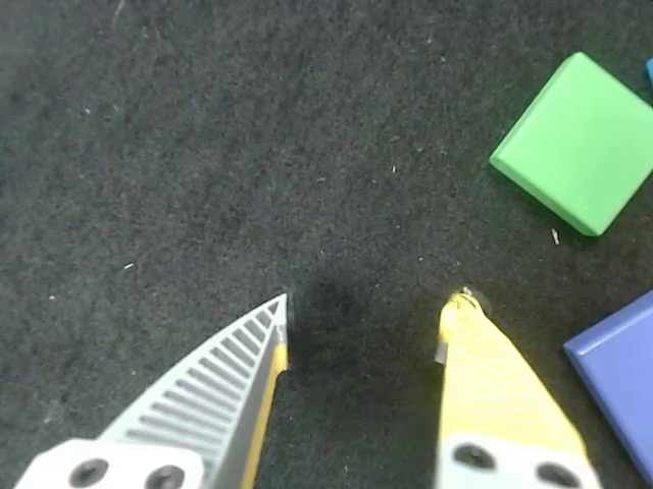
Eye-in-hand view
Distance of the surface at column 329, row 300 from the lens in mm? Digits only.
132
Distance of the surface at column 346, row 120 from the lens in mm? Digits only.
129
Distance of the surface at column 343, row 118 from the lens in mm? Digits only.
129
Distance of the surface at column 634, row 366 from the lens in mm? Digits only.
126
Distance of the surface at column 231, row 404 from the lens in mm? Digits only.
87
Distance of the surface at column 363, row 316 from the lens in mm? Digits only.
132
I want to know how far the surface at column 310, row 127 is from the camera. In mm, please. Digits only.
130
